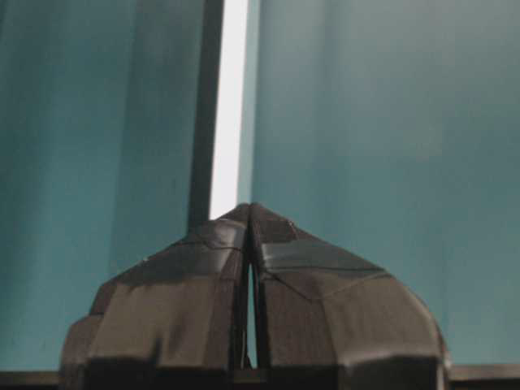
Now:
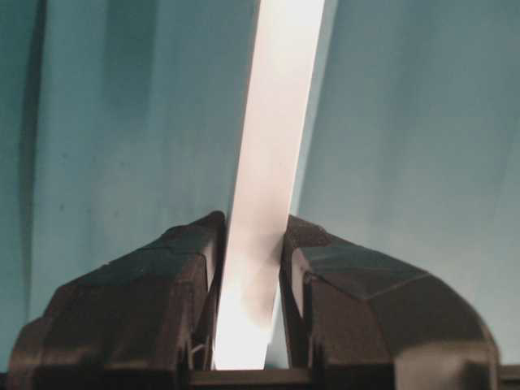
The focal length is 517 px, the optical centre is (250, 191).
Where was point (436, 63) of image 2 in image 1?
[358, 182]
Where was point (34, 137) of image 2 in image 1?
out of view
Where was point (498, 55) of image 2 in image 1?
[415, 168]
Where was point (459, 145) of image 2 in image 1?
[397, 259]
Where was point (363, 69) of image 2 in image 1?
[288, 194]
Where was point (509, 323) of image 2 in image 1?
out of view
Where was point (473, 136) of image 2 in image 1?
[409, 249]
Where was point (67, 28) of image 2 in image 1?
out of view
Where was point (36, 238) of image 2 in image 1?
out of view
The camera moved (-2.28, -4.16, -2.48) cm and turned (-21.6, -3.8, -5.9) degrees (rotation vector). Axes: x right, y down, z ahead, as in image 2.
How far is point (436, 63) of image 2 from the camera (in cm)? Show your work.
Same point in image 1: (358, 182)
Lens distortion: small
With the camera's turn undone = (358, 182) rotated by (21.6, 3.8, 5.9) degrees = (416, -11)
Shift in y = -11 - 63 = -74 px
Pixels from centre = -11 - 191 = -202 px
Depth = (focal length * move down - pixels from centre * move ahead) / shift = (517 * (-4.16) - (-202) * (-2.48)) / (-74) = (-2150.72 - 500.96) / (-74) = -2651.68 / (-74) = 35.8 cm
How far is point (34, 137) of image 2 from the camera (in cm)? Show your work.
Same point in image 1: out of view, so can't triangulate
Depth: about 36.8 cm
